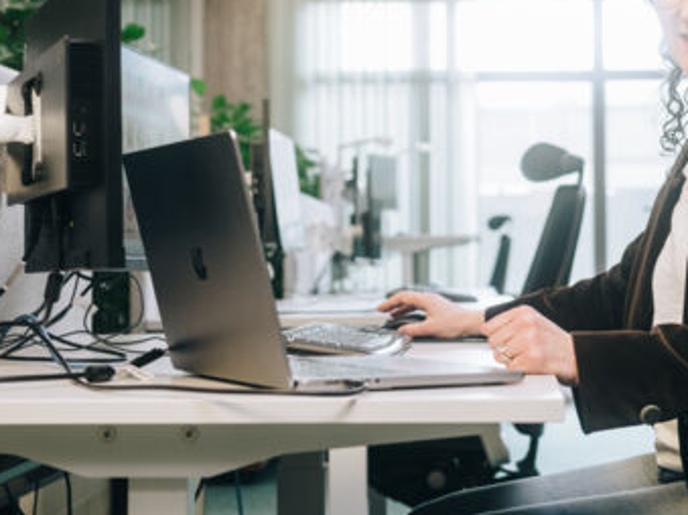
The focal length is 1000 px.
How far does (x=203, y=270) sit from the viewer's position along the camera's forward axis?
901mm

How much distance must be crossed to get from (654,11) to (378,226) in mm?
2471

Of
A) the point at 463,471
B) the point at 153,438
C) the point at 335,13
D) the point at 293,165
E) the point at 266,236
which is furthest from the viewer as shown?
the point at 335,13

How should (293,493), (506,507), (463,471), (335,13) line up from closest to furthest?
(506,507), (293,493), (463,471), (335,13)

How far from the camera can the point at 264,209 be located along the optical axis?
2.29 m

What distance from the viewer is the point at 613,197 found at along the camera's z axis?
6264 millimetres

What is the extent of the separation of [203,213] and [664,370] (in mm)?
440

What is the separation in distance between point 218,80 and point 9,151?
5.23m

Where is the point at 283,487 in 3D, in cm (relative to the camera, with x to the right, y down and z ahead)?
(-8, 33, 149)

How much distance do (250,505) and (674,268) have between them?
7.55 feet

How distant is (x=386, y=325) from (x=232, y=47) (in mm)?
5154

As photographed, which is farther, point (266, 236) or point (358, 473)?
point (266, 236)

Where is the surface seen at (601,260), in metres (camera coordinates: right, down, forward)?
(1.65, 0.02, 6.23)

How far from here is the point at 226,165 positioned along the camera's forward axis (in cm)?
82

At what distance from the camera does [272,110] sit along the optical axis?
6.22 meters

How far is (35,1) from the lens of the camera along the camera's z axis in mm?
2517

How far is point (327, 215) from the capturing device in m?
3.60

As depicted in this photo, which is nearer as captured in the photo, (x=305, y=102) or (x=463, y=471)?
(x=463, y=471)

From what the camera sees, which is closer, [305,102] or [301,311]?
[301,311]

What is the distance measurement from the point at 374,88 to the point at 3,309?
4.79 m

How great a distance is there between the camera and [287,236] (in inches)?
104

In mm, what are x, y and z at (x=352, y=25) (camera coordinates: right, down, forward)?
(52, -1455, 6202)

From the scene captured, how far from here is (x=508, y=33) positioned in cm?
624
